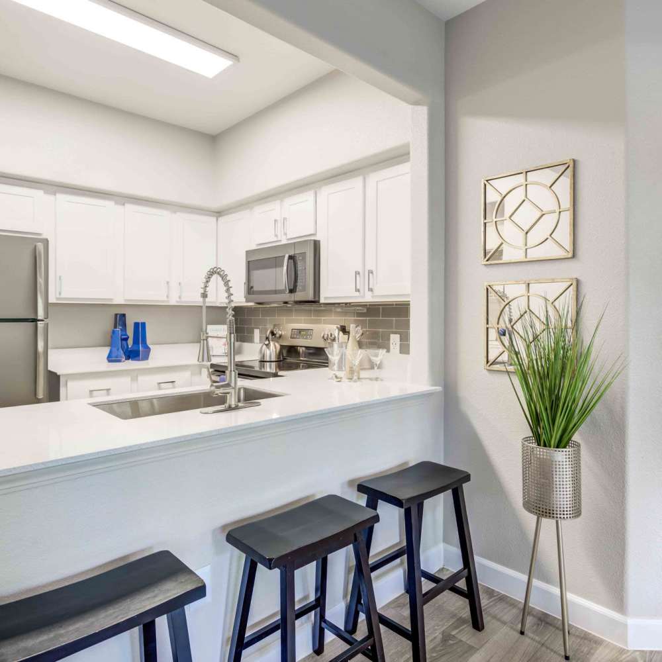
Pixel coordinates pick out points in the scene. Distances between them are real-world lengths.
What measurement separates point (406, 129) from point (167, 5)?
1285mm

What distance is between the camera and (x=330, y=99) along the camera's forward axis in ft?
9.57

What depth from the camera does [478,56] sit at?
2.20 metres

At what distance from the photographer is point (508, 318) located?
6.86 feet

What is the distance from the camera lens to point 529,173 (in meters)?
2.02

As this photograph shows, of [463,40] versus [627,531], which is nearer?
[627,531]

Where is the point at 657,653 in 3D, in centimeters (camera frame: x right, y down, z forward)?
(119, 118, 174)

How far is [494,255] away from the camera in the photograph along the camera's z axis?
2137 millimetres

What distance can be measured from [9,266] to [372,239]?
1.87 metres

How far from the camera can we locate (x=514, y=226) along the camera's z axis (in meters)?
2.07

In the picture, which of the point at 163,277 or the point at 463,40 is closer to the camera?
the point at 463,40

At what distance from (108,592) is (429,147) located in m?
2.12

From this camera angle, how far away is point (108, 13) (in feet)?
7.09

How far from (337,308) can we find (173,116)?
74.8 inches

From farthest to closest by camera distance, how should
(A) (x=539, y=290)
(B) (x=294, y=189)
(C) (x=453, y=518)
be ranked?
(B) (x=294, y=189) > (C) (x=453, y=518) > (A) (x=539, y=290)

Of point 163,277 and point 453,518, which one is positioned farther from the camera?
point 163,277

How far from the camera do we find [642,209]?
5.80 ft

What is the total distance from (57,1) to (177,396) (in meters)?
1.80

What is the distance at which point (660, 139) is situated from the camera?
1743 millimetres

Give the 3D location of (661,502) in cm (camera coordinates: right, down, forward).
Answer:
(123, 64, 178)

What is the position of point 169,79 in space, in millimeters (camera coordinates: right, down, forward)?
(-1016, -1588, 3006)

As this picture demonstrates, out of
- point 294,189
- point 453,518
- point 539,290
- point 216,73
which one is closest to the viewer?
point 539,290

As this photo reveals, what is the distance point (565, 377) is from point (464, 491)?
0.86 m
